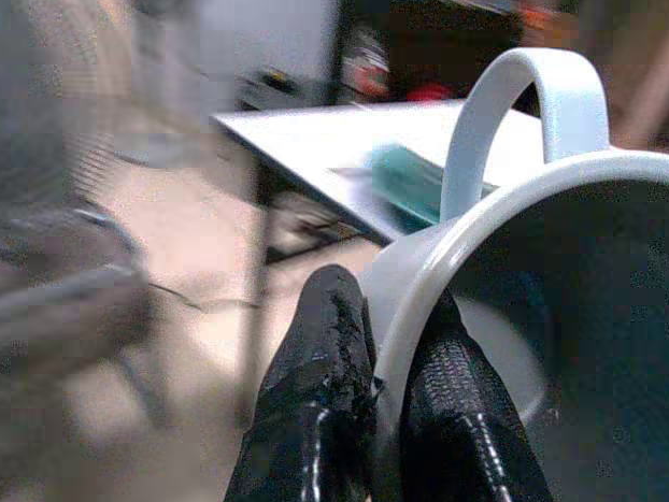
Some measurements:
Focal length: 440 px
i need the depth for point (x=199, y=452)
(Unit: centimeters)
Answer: 82.9 centimeters
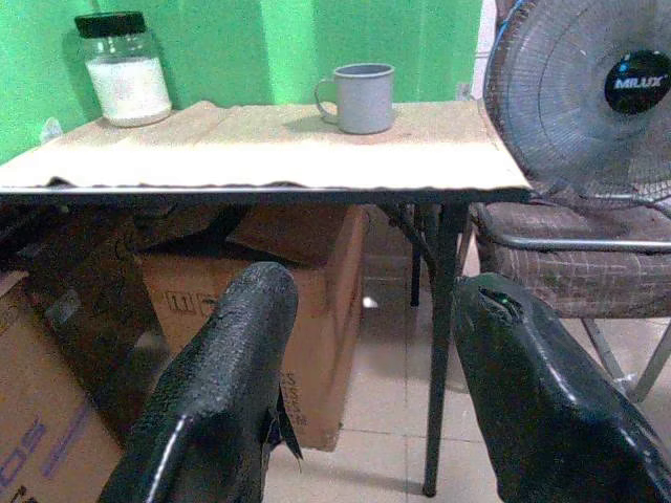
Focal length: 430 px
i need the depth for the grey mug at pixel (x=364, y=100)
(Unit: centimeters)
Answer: 55.0 centimeters
